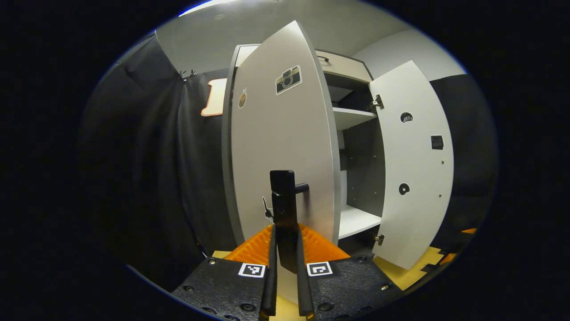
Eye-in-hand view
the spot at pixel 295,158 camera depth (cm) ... 15.0
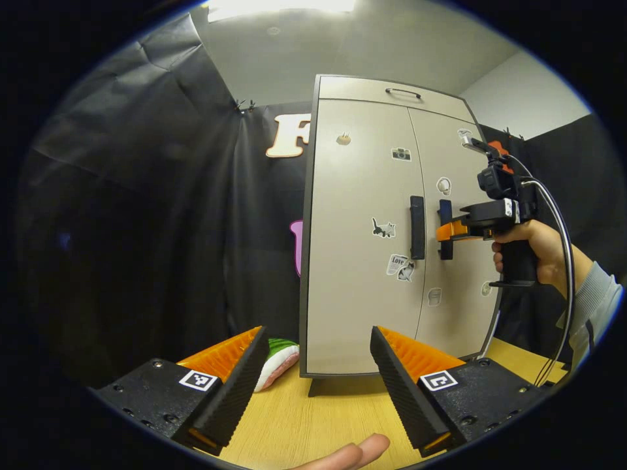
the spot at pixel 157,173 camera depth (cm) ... 41.0
